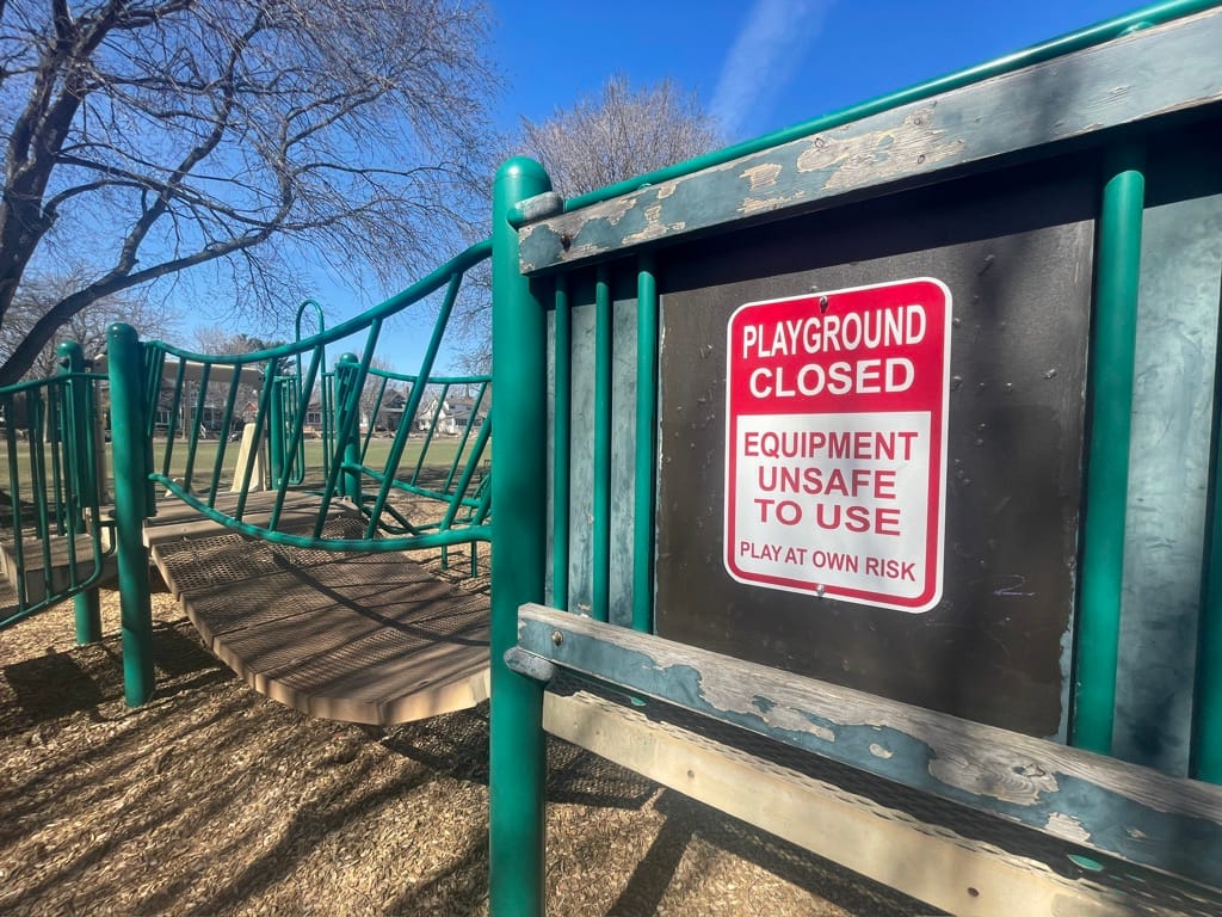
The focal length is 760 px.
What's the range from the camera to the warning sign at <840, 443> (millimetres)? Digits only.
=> 1067
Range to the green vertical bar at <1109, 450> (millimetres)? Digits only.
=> 853
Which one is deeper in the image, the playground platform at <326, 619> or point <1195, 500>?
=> playground platform at <326, 619>
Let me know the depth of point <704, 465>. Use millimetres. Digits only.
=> 1222
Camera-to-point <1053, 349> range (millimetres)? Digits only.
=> 913
